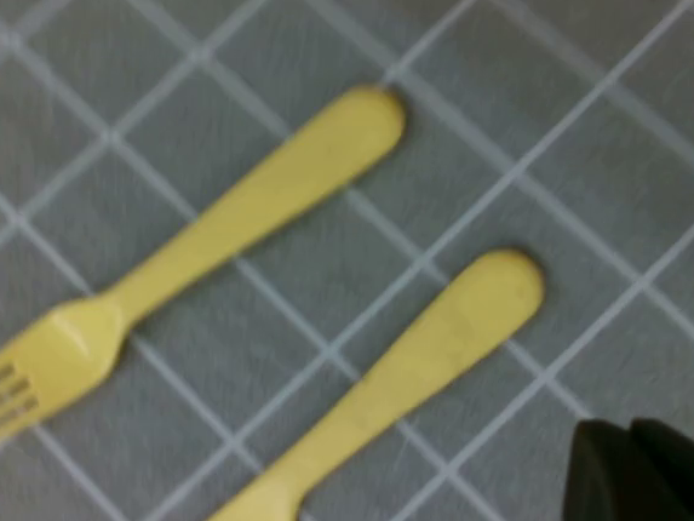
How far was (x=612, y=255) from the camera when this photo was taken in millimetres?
212

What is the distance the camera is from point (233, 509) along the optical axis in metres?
0.204

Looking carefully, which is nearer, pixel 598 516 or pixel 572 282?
pixel 598 516

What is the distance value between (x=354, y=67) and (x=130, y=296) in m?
0.095

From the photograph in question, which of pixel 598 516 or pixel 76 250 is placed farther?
pixel 76 250

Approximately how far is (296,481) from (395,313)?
55 millimetres

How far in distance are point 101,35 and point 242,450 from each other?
5.26 inches

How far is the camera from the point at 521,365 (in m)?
0.208

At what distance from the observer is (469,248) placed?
0.697 feet

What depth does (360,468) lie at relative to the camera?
0.205m

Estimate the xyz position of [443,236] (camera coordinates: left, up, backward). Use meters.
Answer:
(-0.028, 0.007, -0.213)

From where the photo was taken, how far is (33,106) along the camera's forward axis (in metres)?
0.223

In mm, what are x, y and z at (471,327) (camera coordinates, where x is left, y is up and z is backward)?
(-34, -18, -200)

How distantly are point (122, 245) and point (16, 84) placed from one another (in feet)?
0.203

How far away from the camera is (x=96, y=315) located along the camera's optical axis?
0.203 meters

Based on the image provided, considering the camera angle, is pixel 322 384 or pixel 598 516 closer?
pixel 598 516

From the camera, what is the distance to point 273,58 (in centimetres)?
22.3

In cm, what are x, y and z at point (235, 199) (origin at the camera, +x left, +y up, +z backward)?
(3.2, 1.7, -20.7)

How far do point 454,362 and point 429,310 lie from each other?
16 millimetres

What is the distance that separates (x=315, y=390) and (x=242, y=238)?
48 millimetres

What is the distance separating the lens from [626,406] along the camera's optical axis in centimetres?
20.6
